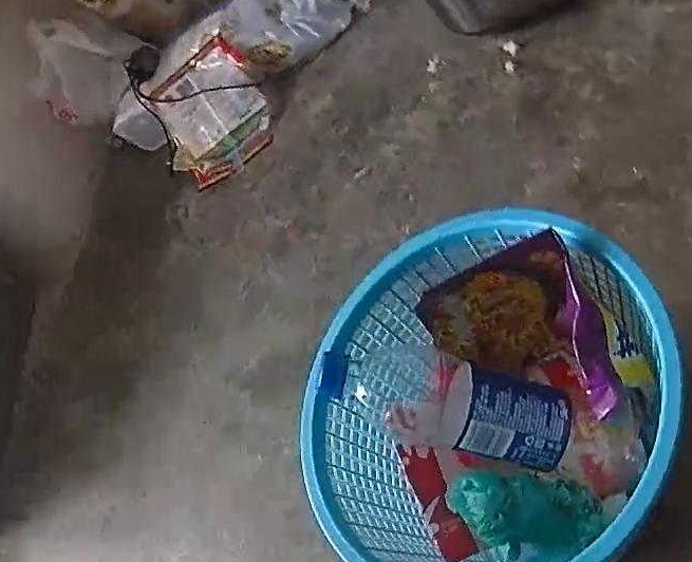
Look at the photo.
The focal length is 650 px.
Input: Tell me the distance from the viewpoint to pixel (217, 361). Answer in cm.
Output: 85.6 cm or so.
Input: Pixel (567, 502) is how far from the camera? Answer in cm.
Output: 42.4 cm.
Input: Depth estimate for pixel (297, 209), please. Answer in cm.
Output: Roughly 90.6 cm from the viewpoint.
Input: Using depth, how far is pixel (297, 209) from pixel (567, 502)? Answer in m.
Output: About 0.585 m, straight-line.
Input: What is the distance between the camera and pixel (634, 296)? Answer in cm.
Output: Approximately 35.5 cm.
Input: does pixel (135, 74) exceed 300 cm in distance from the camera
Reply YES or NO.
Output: NO
